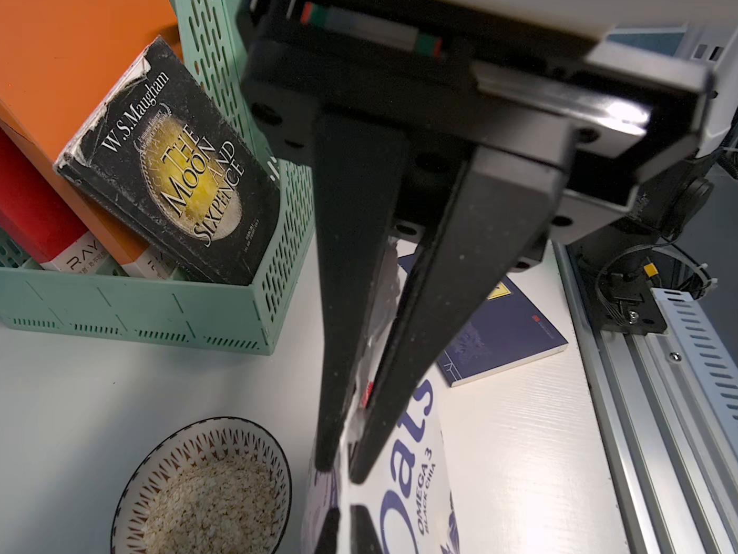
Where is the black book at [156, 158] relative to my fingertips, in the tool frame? 0.155 m to the left, then 0.062 m up, then 0.247 m forward
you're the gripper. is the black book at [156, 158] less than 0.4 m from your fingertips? Yes
